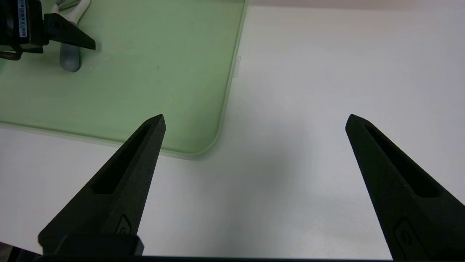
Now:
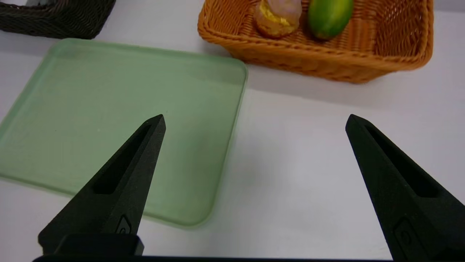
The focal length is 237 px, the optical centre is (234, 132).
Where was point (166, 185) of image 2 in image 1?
[166, 116]
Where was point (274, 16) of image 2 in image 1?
out of view
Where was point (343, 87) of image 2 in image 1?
out of view
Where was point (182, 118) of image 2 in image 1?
[179, 45]
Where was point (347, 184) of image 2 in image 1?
[372, 97]
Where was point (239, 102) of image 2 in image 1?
[241, 20]
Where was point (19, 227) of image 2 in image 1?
[22, 170]
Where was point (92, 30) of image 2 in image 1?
out of view
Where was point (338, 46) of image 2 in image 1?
out of view
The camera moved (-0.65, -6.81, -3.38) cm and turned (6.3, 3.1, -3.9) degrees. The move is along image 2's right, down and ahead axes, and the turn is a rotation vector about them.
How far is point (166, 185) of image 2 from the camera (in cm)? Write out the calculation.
Match in image 1: (166, 116)
Lens distortion: small
Corrected for the turn = (166, 116) rotated by (-6.3, -3.1, 3.9) degrees = (152, 137)
Parallax in y = 137 - 185 = -48 px
Pixels from centre = 137 - 132 = 5 px
Depth = (focal length * move down - pixels from centre * move ahead) / parallax = (237 * (-6.81) - 5 * (-3.38)) / (-48) = (-1613.97 - (-16.9)) / (-48) = -1597.07 / (-48) = 33.3 cm
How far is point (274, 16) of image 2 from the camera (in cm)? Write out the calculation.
Match in image 1: out of view, so can't triangulate
Estimated depth ~ 36.5 cm
